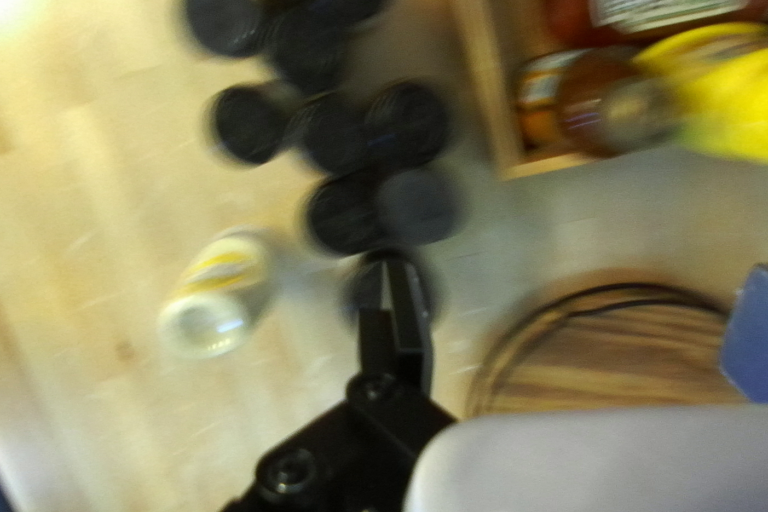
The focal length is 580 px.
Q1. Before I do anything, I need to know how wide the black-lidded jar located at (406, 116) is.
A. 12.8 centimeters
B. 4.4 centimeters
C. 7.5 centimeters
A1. B

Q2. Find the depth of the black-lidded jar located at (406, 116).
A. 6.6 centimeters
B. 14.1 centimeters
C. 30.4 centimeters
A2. C

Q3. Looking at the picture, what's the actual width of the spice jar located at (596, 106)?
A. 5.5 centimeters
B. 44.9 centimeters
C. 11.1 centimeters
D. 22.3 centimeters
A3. A

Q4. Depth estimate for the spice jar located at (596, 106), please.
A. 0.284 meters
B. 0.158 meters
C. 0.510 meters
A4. A

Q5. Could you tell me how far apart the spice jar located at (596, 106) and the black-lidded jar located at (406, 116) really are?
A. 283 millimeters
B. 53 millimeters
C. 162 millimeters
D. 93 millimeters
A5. D

